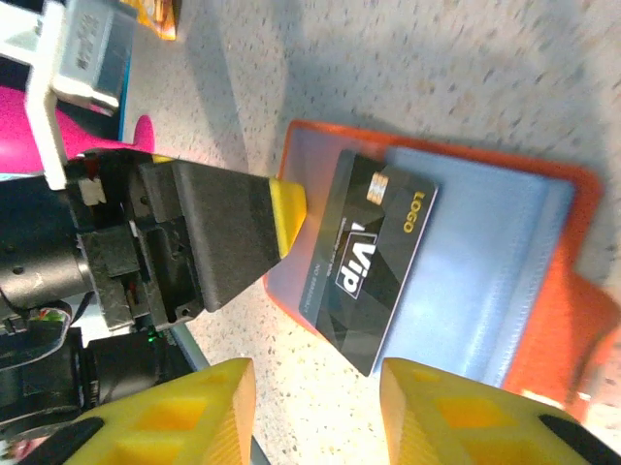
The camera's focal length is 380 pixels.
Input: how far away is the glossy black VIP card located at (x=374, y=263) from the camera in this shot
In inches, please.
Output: 6.1
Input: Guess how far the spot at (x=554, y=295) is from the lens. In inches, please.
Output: 4.6
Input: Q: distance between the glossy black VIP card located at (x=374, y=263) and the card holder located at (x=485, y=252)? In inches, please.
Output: 1.7
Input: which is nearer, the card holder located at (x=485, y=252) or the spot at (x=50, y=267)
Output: card holder located at (x=485, y=252)
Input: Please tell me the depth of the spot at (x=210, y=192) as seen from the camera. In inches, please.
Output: 5.5
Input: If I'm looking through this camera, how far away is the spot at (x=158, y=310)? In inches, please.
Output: 5.7
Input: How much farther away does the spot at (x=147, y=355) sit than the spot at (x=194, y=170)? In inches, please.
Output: 8.4
